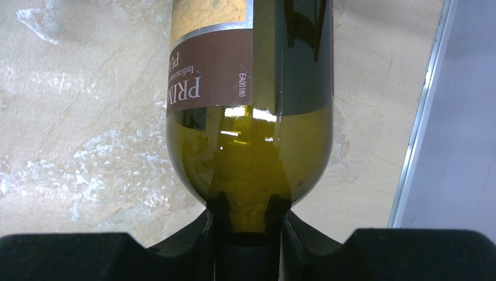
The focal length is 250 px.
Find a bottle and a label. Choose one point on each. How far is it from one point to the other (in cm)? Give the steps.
Bottle: pixel (250, 92), depth ≈ 8.3 cm
Label: pixel (210, 60), depth ≈ 8.4 cm
Gap across the image ≈ 1.7 cm
Depth gap = 8.4 − 8.3 = 0.1 cm
Straight-line distance = √(gap across the image² + depth gap²) = √(1.7² + 0.1²) = 1.7 cm
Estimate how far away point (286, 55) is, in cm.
8.7
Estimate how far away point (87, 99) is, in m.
0.208
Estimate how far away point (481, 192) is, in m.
0.237
